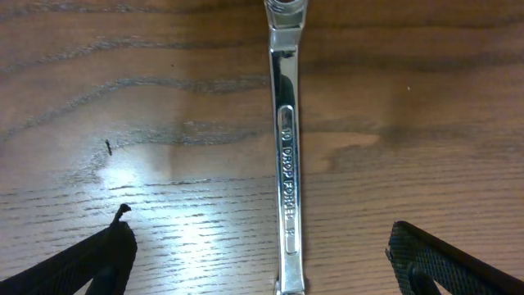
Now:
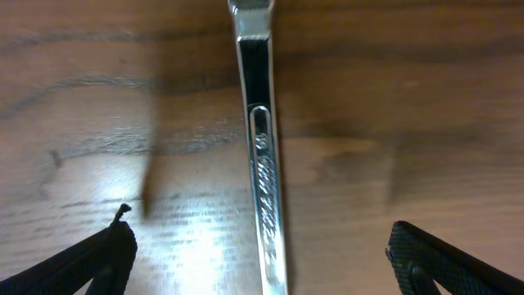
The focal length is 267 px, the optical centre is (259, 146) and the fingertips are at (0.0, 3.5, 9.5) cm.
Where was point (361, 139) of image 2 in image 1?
[367, 134]
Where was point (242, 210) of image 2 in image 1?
[264, 194]
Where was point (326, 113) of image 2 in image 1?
[339, 111]
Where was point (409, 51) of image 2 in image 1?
[408, 62]
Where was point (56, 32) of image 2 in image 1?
[119, 41]
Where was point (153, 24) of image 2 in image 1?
[199, 35]
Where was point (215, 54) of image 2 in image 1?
[250, 61]
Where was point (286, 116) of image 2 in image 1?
[305, 114]
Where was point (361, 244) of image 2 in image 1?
[366, 225]
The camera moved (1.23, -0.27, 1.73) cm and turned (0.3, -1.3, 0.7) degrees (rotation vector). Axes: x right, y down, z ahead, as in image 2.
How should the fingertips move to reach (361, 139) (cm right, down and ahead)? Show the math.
In image 1: (367, 134)
Lens distortion: small
With the camera's turn undone = (367, 134) rotated by (-0.3, 1.3, -0.7) degrees = (374, 134)
Parallax in x = 374 - 361 = 13 px
Pixels from centre = 374 - 259 = 115 px
Depth = (focal length * move right - pixels from centre * move ahead) / parallax = (267 * 1.23 - 115 * 1.73) / 13 = (328.41 - 198.95) / 13 = 129.46 / 13 = 10.0 cm
Right of the camera = (x - centre x) * depth / focal length = (361 - 259) * 10.0 / 267 = 3.8 cm
Down from the camera = (y - centre y) * depth / focal length = (139 - 146) * 10.0 / 267 = -0.3 cm
From the fingertips = (right, down, depth) - fingertips = (3.8, -0.3, 10.0) - (0.0, 3.5, 9.5) = (3.8, -3.8, 0.5) cm
Would closing now pinch that exact spot? no
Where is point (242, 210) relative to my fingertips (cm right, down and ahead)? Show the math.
In image 1: (264, 194)
Lens distortion: small
With the camera's turn undone = (264, 194) rotated by (-0.3, 1.3, -0.7) degrees = (271, 195)
Parallax in x = 271 - 242 = 29 px
Pixels from centre = 271 - 259 = 12 px
Depth = (focal length * move right - pixels from centre * move ahead) / parallax = (267 * 1.23 - 12 * 1.73) / 29 = (328.41 - 20.76) / 29 = 307.65 / 29 = 10.6 cm
Right of the camera = (x - centre x) * depth / focal length = (242 - 259) * 10.6 / 267 = -0.7 cm
Down from the camera = (y - centre y) * depth / focal length = (210 - 146) * 10.6 / 267 = 2.5 cm
From the fingertips = (right, down, depth) - fingertips = (-0.7, 2.5, 10.6) - (0.0, 3.5, 9.5) = (-0.7, -1.0, 1.1) cm
Would closing now pinch that exact spot? maybe
